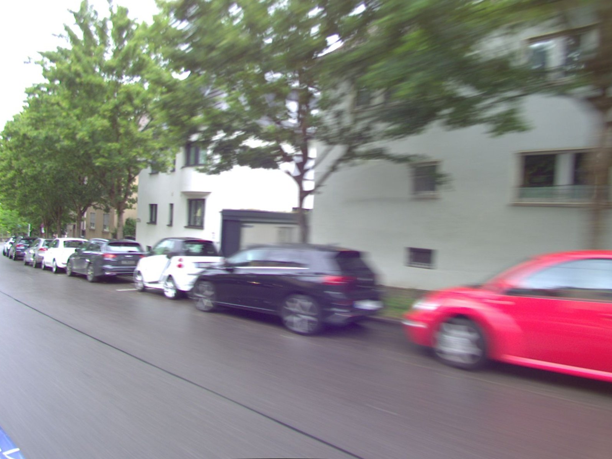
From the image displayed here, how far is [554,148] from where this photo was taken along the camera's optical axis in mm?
9797

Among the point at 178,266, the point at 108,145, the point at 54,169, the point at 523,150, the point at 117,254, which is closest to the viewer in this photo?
the point at 178,266

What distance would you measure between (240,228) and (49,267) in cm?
839

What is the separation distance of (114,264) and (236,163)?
209 inches

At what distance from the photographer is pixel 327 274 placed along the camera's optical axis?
5876 millimetres

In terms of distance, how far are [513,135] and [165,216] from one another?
695 inches

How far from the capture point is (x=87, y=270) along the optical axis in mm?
12567

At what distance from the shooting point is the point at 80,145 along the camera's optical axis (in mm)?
13827

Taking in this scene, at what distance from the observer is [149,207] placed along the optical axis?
2338 centimetres

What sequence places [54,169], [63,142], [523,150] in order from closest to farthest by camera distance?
1. [523,150]
2. [63,142]
3. [54,169]

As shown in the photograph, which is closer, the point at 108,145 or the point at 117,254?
the point at 117,254

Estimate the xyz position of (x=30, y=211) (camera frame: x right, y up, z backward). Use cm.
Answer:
(-2821, 180, -3738)

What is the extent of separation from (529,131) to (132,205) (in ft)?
92.3

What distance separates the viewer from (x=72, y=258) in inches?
534

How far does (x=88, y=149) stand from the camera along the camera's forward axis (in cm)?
1377

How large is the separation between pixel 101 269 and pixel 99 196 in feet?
36.9

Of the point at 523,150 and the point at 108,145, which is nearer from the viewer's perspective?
the point at 523,150

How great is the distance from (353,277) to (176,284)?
490 cm

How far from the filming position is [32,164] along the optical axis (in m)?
17.1

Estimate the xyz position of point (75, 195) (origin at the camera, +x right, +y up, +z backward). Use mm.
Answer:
(-14214, 2056, -22667)

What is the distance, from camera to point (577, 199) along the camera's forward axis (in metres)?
9.58

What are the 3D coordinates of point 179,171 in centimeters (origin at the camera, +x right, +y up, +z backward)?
(-698, 309, -2059)

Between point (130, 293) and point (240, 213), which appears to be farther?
point (240, 213)
